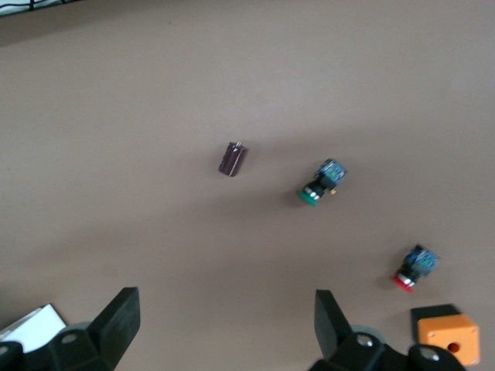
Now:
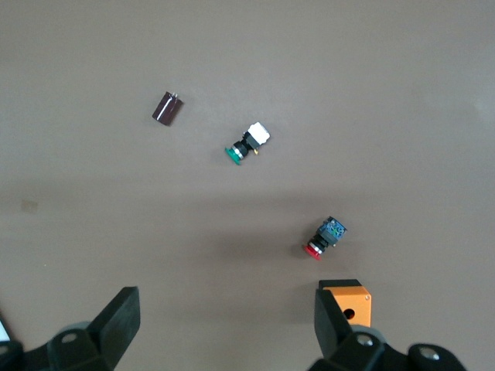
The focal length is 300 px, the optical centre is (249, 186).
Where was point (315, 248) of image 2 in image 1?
[406, 280]
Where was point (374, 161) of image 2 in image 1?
[463, 181]
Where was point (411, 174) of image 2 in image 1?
out of view
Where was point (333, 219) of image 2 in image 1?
[423, 249]
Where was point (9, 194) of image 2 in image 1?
[91, 262]
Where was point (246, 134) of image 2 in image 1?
[319, 174]
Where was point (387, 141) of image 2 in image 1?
[476, 158]
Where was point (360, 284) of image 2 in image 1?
[460, 312]
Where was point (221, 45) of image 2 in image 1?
[280, 83]
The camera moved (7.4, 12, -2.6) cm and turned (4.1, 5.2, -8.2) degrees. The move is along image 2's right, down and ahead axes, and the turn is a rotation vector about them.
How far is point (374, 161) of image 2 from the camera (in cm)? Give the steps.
In image 1: (463, 181)
Lens distortion: small
With the camera's turn undone = (463, 181) rotated by (-4.1, -5.2, 8.2) degrees = (422, 229)
Shift in y = 229 - 161 = 68 px
Pixels from centre = 229 - 186 = 43 px
Depth = (focal length * move down - pixels from centre * move ahead) / shift = (300 * 12 - 43 * (-2.6)) / 68 = (3600 - (-111.8)) / 68 = 3711.8 / 68 = 54.6 cm
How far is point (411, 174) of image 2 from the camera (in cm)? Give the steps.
In image 1: out of view, so can't triangulate
Depth: about 54.7 cm
